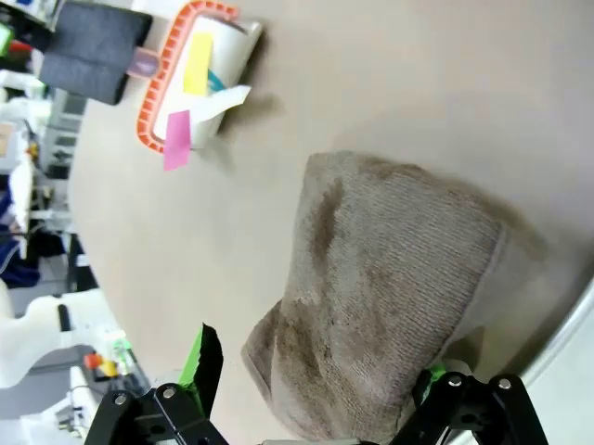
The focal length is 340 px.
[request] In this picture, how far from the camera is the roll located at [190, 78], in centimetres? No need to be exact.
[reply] Estimated at 23 centimetres.
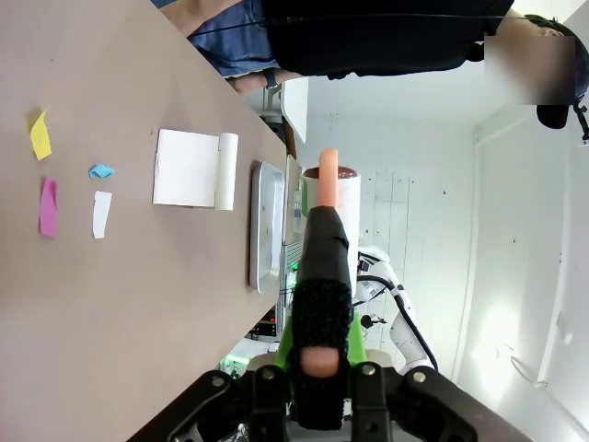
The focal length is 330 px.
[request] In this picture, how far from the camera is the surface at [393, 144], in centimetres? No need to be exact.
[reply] Estimated at 377 centimetres.
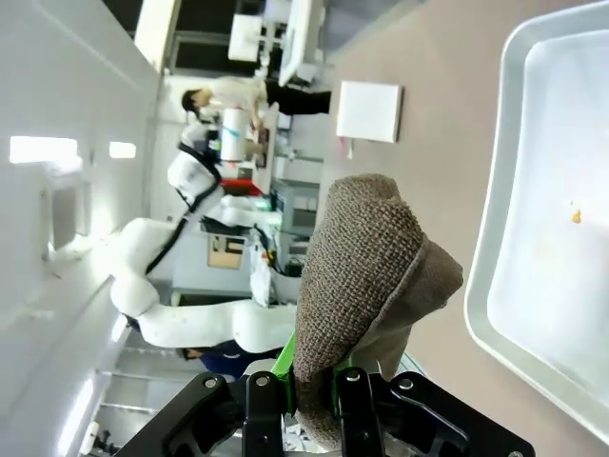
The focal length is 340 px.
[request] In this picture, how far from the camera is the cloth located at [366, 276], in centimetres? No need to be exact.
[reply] Estimated at 10 centimetres.
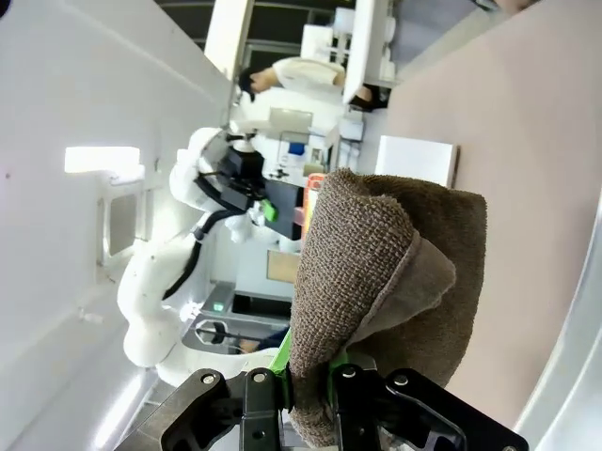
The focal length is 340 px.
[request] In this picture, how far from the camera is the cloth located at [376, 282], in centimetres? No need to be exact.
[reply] Estimated at 10 centimetres.
